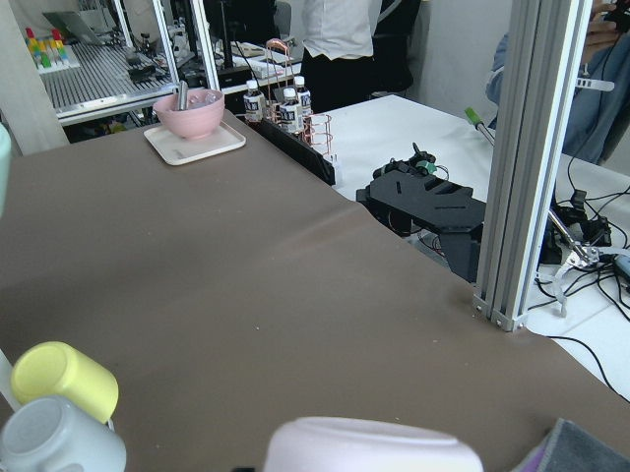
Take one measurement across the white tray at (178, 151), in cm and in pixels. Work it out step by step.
Actual span ≈ 26.2 cm
Edges: (153, 146), (245, 140)
Span in pixels = √((245 − 153)² + (146 − 140)²) = 92 px
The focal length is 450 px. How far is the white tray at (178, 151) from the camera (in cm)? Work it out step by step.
Depth = focal length × actual span / span in pixels = 450 × 26.2 / 92 = 128.2 cm
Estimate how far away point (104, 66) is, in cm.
251.1
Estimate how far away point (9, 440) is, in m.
0.335
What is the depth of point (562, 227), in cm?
83.4
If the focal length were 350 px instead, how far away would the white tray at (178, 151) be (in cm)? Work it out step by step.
Depth = focal length × actual span / span in pixels = 350 × 26.2 / 92 = 99.7 cm
